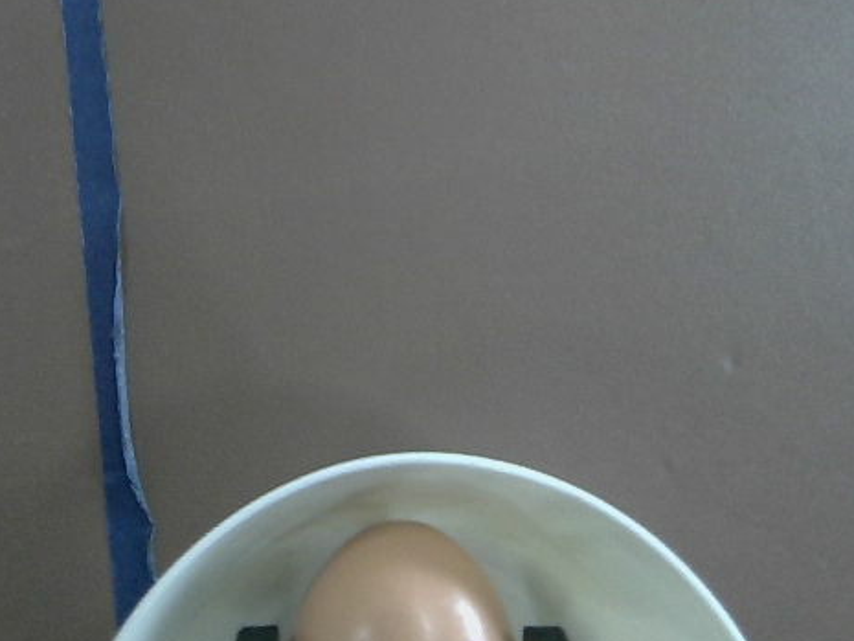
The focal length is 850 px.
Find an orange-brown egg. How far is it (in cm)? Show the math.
Location: (401, 592)
Endpoints: (313, 586), (493, 586)
Size in the image = 493 - 313 = 180 px
Physical size ≈ 3.4 cm
Depth = focal length * physical size / size in the image = 850 * 3.4 / 180 = 16.1 cm
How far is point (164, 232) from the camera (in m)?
0.204
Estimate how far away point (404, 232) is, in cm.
20.8
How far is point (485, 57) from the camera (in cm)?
22.1
